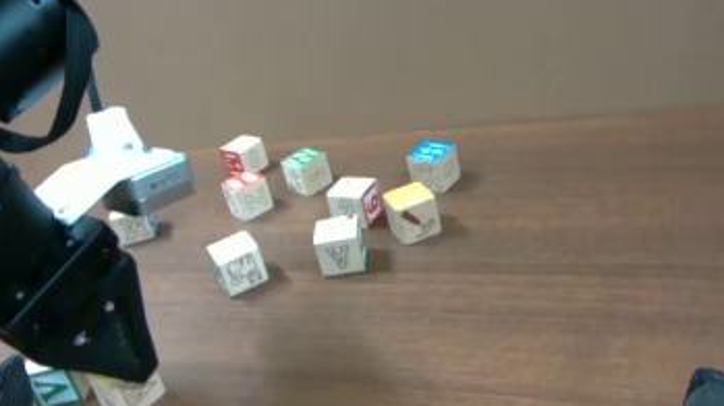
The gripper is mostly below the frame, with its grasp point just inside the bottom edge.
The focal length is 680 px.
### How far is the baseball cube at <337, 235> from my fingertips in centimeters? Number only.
36.0

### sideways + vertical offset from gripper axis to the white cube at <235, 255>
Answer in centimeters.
left by 8.4, then down by 18.1

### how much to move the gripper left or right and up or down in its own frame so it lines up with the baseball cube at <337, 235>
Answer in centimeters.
left by 1.5, then down by 16.7

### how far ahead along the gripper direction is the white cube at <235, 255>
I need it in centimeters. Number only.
31.4

